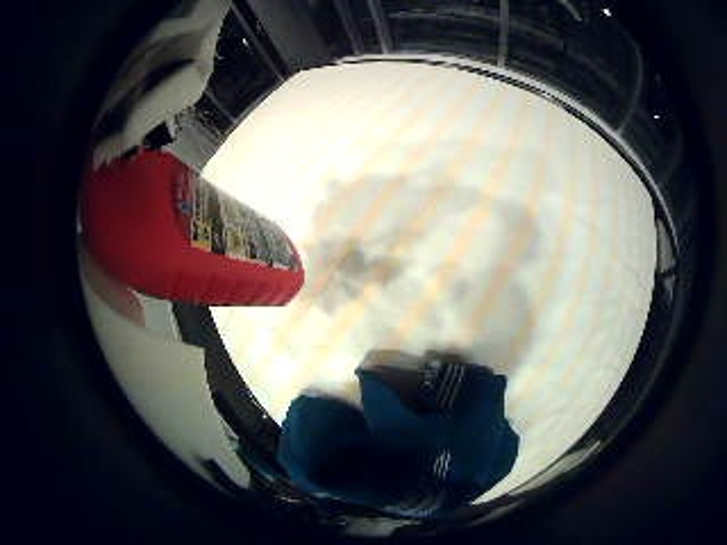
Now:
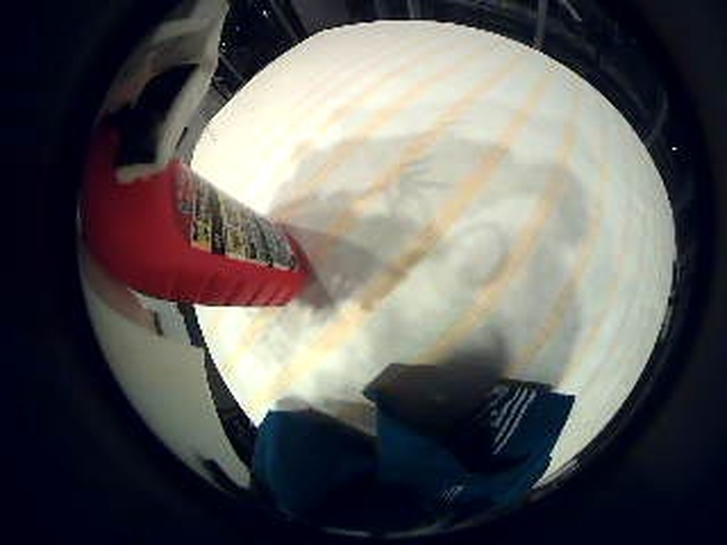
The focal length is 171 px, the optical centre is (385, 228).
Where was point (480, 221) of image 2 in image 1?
[417, 255]
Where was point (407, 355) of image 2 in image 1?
[379, 344]
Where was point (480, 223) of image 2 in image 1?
[417, 257]
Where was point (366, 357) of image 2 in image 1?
[354, 348]
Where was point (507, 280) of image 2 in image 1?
[438, 292]
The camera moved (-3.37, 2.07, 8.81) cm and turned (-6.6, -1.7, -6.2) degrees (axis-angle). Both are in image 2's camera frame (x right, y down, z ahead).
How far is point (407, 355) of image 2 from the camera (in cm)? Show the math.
In image 1: (379, 344)
Lens distortion: too large to triangulate
Depth ≈ 11.3 cm
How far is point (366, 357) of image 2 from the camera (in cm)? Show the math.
In image 1: (354, 348)
Lens distortion: too large to triangulate
Depth ≈ 11.8 cm
